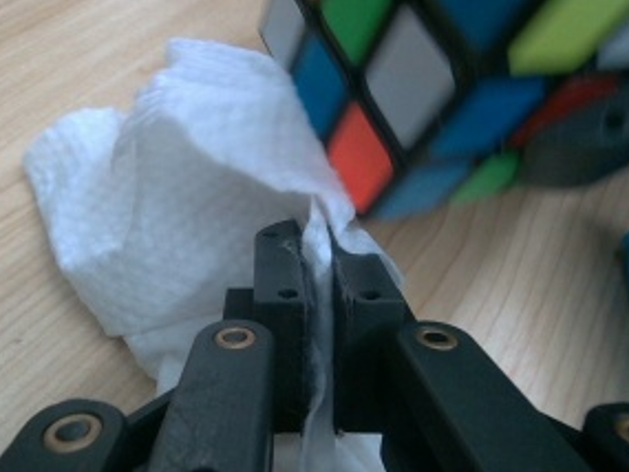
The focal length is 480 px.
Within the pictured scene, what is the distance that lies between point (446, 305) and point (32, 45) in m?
0.155

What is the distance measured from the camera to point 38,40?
5.93 inches

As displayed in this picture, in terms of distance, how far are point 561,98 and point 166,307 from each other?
7.9 cm

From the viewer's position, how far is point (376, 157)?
8.5 cm

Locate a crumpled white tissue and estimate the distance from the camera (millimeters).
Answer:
(171, 190), 97 millimeters

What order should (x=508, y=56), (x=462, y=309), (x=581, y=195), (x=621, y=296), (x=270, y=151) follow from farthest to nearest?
1. (x=581, y=195)
2. (x=621, y=296)
3. (x=462, y=309)
4. (x=270, y=151)
5. (x=508, y=56)

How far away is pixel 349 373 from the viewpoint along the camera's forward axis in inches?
3.00

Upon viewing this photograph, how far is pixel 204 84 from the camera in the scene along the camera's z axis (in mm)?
102

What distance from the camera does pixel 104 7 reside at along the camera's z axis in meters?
0.167

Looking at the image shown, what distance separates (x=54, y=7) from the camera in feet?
0.526

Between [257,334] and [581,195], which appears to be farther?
[581,195]

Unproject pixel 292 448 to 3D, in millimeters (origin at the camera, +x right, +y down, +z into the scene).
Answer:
(-4, 37, 81)

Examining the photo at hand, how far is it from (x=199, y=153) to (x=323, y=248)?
3.1 cm

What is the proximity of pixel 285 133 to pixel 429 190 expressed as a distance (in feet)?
0.096

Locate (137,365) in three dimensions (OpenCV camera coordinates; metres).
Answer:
(-0.038, 0.027, 0.098)

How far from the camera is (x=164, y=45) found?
0.166 meters

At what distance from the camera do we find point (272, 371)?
2.47 inches

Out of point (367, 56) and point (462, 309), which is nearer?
point (367, 56)
